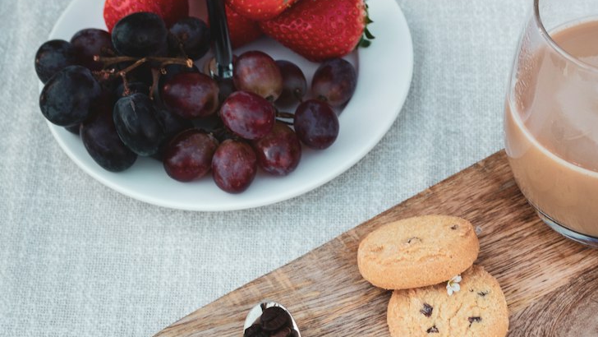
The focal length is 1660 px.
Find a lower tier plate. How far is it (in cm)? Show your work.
Location: (313, 165)
Opposite edges: (76, 161), (412, 57)
Apparent span = sqrt((412 - 76)**2 + (161 - 57)**2) = 352 px
Physical span ~ 15.6 cm
Depth = focal length * physical span / apparent span = 1660 * 15.6 / 352 = 73.6 cm
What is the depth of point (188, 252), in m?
0.70
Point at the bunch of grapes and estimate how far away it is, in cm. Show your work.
Location: (187, 101)
Opposite edges: (39, 79), (338, 126)
Apparent span = sqrt((338 - 39)**2 + (126 - 79)**2) = 303 px
Physical span ~ 12.7 cm
Depth = focal length * physical span / apparent span = 1660 * 12.7 / 303 = 69.6 cm
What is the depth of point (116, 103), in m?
0.68
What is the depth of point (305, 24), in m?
0.73
